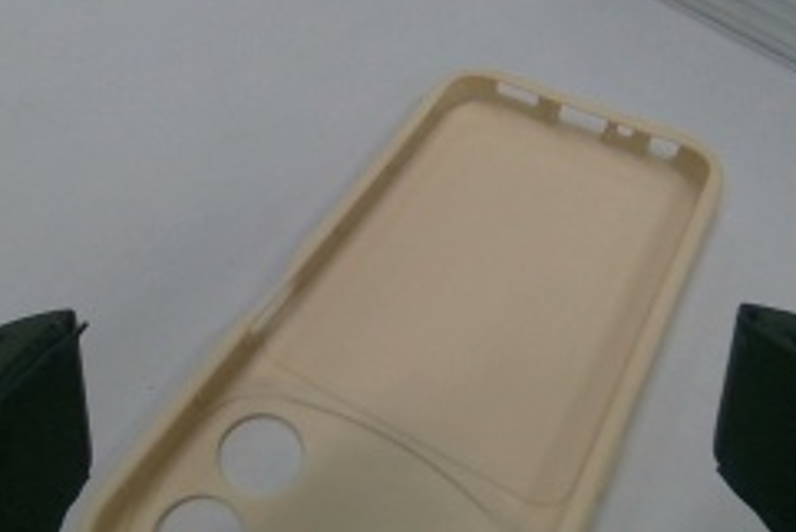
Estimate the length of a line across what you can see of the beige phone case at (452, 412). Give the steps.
True size ≈ 8.6 cm
Endpoints: (248, 318), (605, 482)
Size in pixels = √((605 - 248)² + (482 - 318)²) = 393 px
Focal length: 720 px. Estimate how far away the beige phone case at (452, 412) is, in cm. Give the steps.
Distance from the camera = focal length · true size / size in pixels = 720 · 8.6 / 393 = 15.8 cm
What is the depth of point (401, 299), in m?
0.175
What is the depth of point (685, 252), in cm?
18.0
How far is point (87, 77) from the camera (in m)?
0.229
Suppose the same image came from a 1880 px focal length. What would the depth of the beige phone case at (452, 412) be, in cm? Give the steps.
Distance from the camera = focal length · true size / size in pixels = 1880 · 8.6 / 393 = 41.1 cm
